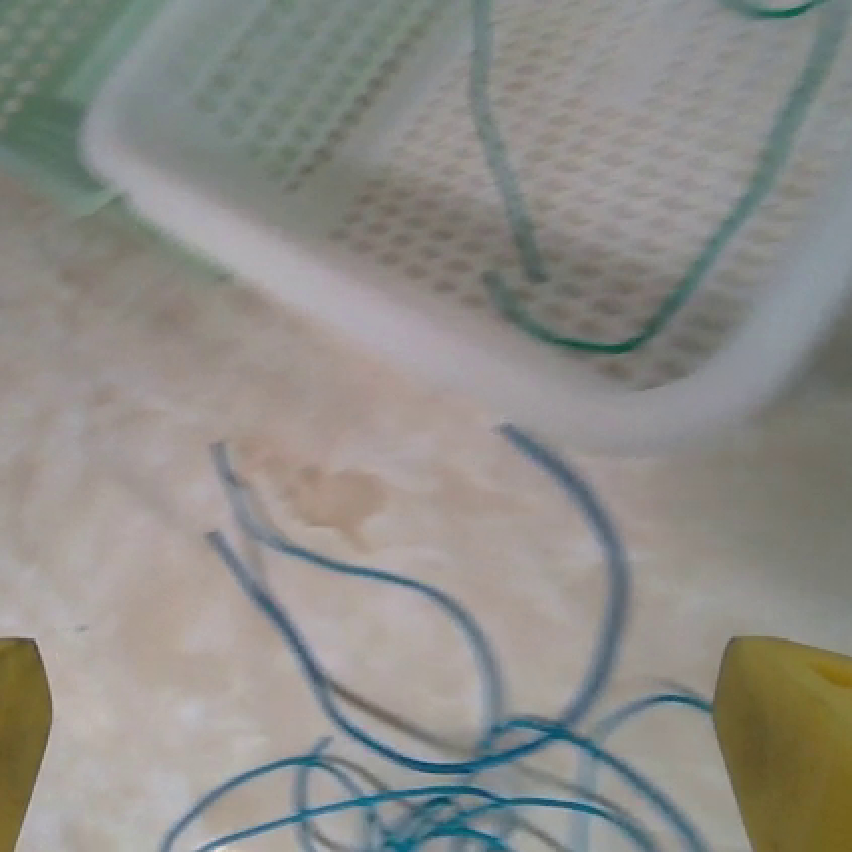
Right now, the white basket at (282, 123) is 288 mm from the gripper tips.
